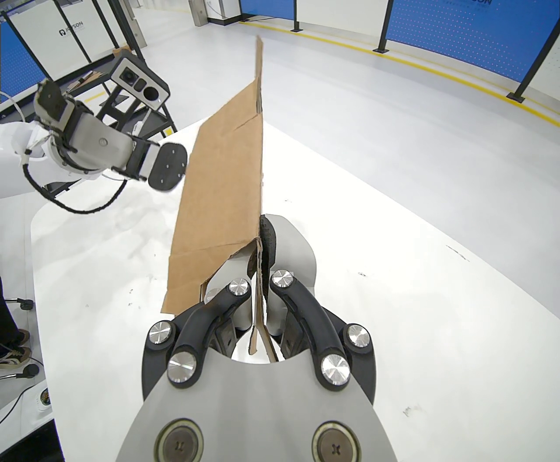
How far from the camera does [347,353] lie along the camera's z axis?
67mm

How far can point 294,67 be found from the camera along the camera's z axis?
2.038m

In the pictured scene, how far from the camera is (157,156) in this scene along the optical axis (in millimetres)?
243

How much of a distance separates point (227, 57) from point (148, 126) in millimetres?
1838

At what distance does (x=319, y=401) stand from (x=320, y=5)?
11.642 ft

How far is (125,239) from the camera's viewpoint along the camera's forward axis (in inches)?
15.37

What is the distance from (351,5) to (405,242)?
10.121 ft

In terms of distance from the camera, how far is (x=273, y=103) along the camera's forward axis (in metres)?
1.707

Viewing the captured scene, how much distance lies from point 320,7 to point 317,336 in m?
3.533

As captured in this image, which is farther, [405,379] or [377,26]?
[377,26]

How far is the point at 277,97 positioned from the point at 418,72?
1.345m

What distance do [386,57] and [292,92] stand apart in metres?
1.158

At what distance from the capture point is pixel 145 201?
0.435 m

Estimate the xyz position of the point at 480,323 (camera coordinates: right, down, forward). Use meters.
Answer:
(0.273, 0.121, 0.239)

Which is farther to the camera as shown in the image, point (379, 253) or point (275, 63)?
point (275, 63)

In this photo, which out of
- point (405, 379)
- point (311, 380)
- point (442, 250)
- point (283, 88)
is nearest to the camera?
point (311, 380)

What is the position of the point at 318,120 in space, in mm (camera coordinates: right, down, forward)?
(393, -791, 1519)

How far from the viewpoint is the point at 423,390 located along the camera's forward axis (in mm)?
217

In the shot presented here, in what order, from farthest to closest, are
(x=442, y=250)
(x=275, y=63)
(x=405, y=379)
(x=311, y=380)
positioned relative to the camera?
(x=275, y=63)
(x=442, y=250)
(x=405, y=379)
(x=311, y=380)

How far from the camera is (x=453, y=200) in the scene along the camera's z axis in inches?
40.96

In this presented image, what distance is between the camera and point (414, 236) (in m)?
0.313

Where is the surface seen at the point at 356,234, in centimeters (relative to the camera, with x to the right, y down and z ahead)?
(14.5, 1.2, 33.1)
